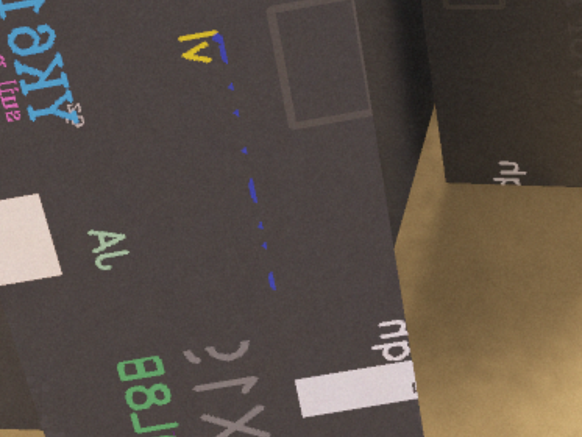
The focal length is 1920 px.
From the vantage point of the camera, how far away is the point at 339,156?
0.829 ft

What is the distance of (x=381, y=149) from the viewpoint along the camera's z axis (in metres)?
0.631

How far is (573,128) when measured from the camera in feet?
2.121

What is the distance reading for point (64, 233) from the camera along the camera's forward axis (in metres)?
0.257

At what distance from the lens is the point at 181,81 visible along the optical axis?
24.4 centimetres

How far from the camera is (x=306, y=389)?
0.904ft

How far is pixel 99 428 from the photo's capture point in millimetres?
277

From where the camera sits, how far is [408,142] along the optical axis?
671 mm
